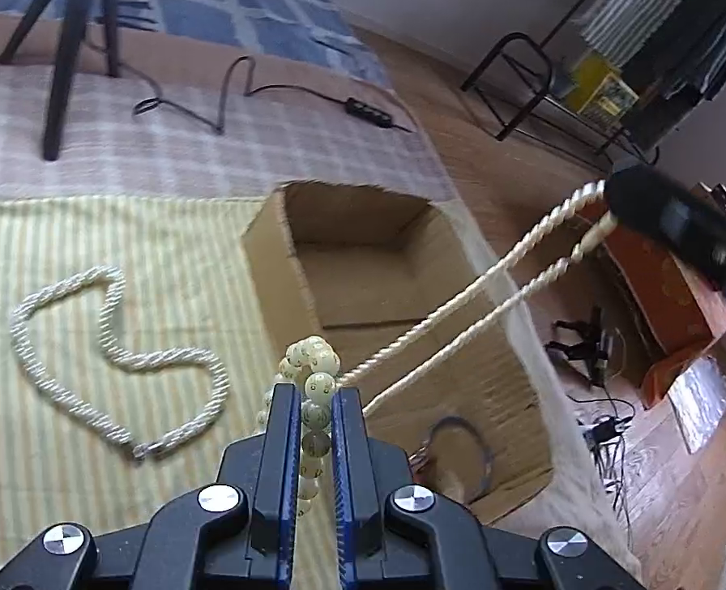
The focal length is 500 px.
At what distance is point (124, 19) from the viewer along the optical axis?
484mm

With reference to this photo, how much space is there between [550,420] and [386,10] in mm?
1805

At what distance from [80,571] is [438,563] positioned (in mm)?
53

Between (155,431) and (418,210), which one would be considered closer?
(155,431)

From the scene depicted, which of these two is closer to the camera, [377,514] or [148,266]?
[377,514]

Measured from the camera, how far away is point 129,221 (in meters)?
0.322

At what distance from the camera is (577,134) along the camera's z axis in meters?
2.670

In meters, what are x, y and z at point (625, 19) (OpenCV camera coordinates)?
(1.130, -1.117, 1.637)

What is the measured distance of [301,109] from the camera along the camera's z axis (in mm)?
536

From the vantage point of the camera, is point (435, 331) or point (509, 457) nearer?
point (509, 457)

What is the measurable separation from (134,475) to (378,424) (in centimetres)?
17.4

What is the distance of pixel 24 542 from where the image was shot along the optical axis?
184 millimetres

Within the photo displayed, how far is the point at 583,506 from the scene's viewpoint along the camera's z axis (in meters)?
0.440

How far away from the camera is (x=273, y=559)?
2.74 inches

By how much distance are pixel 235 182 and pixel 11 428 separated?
0.276 m

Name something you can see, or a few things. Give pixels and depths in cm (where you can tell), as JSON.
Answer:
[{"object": "bead bracelet", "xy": [310, 378]}, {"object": "cardboard box", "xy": [277, 249], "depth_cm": 32.2}, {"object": "twisted rope necklace", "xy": [470, 293]}]

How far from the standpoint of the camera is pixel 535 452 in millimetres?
362

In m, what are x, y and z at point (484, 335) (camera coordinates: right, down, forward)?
(0.101, 0.034, 0.408)
